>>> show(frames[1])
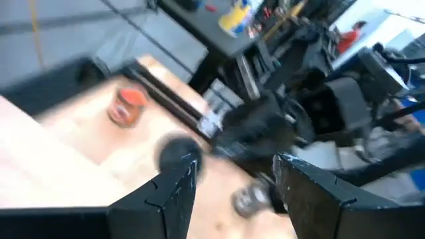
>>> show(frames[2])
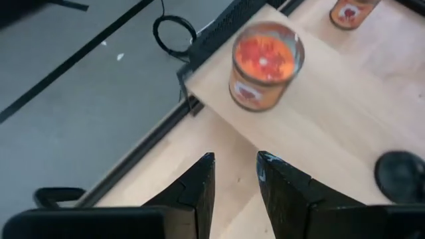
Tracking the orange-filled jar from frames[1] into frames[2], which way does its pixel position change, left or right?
right

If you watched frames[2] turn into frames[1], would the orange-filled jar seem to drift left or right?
left

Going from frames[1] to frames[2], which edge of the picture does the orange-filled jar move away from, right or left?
left

